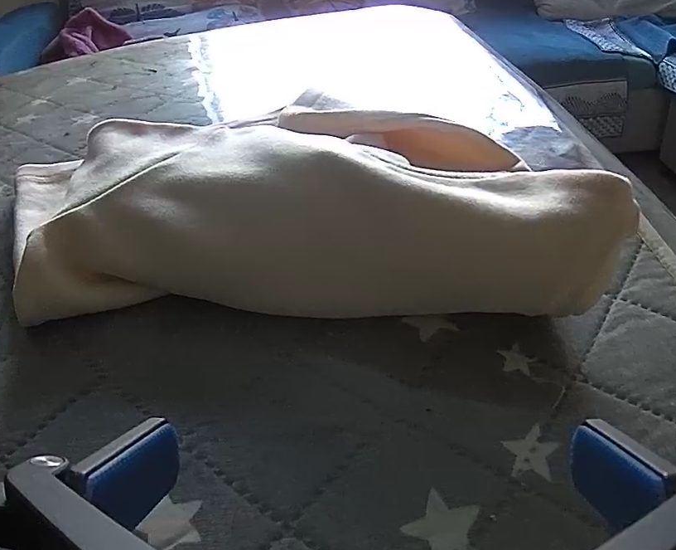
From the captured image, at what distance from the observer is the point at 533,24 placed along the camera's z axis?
1.66 m

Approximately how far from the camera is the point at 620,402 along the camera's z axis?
7.89 inches

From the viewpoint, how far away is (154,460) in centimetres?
10.8

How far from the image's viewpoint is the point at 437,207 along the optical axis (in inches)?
8.60

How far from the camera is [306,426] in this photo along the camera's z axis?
0.21 meters

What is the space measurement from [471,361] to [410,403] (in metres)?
0.03

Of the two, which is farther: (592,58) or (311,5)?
(311,5)

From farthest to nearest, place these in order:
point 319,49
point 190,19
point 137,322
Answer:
point 190,19
point 319,49
point 137,322

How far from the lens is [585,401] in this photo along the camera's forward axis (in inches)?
7.97

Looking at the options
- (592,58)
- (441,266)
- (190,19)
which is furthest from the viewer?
(190,19)

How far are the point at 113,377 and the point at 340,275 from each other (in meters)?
0.10

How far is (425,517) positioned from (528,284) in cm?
8.8

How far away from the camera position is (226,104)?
44.9 cm

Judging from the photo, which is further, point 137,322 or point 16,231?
point 16,231

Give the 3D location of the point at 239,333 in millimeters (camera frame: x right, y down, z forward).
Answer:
(-40, 24, 244)

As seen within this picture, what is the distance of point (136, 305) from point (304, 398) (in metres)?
0.10

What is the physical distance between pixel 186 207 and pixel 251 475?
4.71 inches

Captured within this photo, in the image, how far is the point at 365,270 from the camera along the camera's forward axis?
0.752 ft

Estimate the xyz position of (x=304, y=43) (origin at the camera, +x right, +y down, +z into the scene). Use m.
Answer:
(-0.034, -0.220, 0.557)

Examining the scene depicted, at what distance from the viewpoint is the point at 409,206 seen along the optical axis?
223mm

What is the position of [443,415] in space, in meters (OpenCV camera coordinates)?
(0.036, 0.048, 0.204)

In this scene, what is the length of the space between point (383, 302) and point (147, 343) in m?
0.10
